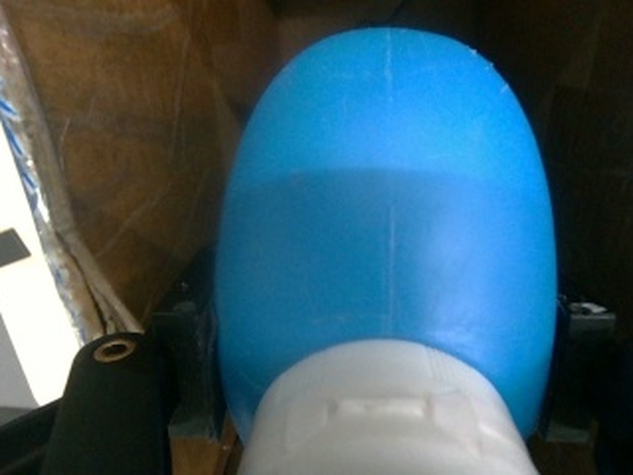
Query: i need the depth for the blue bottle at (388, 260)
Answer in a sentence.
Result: The blue bottle at (388, 260) sits about 2.5 inches away.
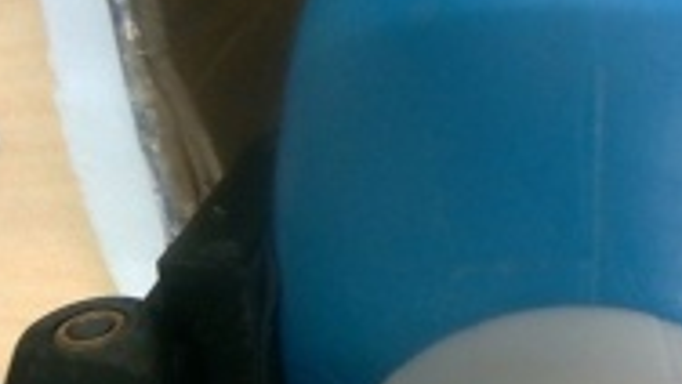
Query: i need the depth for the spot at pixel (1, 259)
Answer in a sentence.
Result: The spot at pixel (1, 259) sits about 14.2 inches away.
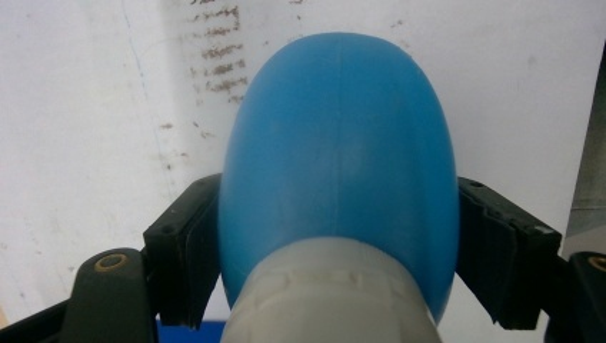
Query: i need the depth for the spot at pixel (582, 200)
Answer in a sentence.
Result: The spot at pixel (582, 200) sits about 12.9 inches away.
